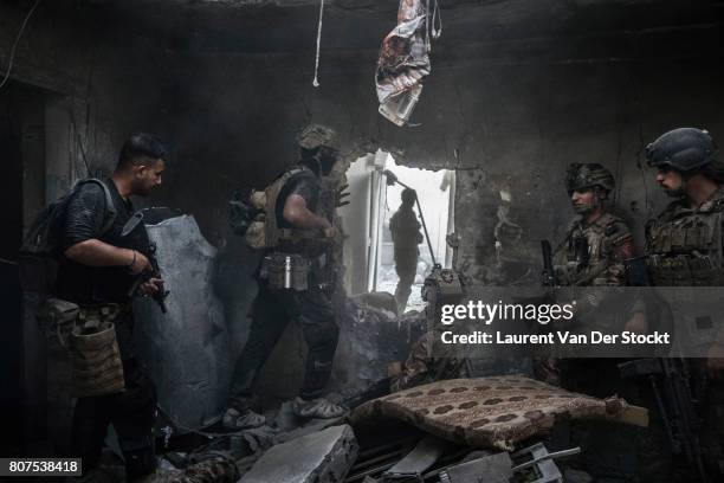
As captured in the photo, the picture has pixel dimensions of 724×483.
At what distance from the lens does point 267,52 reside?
20.6 ft

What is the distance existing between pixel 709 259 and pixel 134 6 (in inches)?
191

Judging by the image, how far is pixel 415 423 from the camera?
366cm

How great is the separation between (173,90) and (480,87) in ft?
10.6

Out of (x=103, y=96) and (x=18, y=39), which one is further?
(x=103, y=96)

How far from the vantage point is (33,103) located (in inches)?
192

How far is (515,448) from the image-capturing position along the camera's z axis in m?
3.19

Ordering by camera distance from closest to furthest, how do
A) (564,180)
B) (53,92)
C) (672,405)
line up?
(672,405)
(53,92)
(564,180)

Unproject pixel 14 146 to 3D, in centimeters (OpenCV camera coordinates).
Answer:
(-290, -79, 496)

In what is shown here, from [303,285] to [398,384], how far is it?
119cm

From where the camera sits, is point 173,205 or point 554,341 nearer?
point 554,341

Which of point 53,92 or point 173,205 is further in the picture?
point 173,205

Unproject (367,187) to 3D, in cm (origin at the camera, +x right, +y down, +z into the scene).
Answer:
(9, -95, 1053)

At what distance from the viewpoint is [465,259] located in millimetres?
6102

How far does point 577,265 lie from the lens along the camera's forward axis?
16.3 ft

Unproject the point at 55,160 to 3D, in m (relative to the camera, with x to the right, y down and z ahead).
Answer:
(-2.53, -0.67, 4.89)

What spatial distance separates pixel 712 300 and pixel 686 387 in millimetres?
596

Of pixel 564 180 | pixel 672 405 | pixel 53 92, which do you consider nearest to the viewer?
pixel 672 405

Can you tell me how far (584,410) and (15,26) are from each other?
473 centimetres

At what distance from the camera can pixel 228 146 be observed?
6.48m

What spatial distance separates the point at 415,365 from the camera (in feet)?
16.4

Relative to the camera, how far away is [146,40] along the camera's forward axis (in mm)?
5832

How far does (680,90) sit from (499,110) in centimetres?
164
